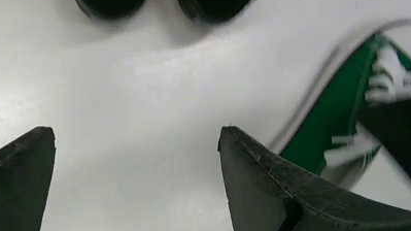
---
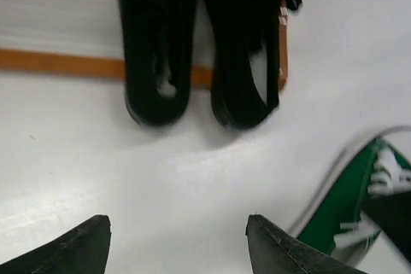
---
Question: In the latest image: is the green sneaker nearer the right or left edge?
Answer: Right.

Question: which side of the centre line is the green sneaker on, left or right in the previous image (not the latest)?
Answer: Right.

